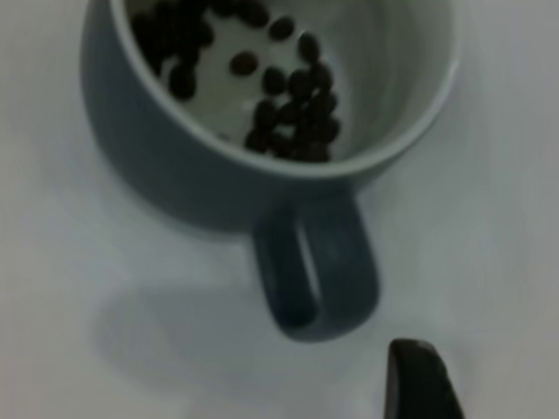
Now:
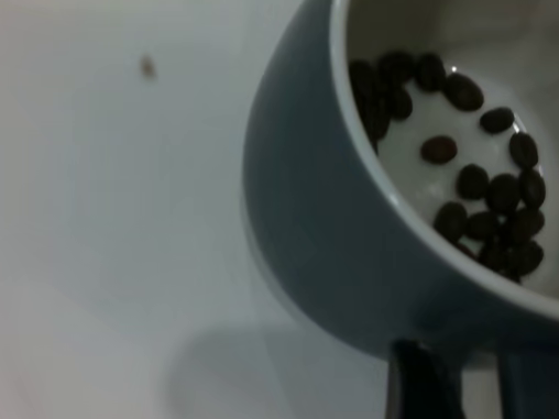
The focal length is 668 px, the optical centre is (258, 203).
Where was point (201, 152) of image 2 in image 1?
out of view
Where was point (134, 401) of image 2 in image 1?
out of view
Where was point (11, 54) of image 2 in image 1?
out of view
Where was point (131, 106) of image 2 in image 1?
out of view
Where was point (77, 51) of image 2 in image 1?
out of view
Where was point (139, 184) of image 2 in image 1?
out of view
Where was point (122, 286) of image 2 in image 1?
out of view
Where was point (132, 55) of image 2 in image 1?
out of view
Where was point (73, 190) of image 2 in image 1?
out of view
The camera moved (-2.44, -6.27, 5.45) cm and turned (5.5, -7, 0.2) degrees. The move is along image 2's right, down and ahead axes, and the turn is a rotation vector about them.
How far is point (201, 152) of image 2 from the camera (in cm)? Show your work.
Match in image 1: out of view, so can't triangulate
Estimated depth: about 18.1 cm
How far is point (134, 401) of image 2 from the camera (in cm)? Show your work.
Match in image 1: out of view, so can't triangulate
Estimated depth: about 16.7 cm
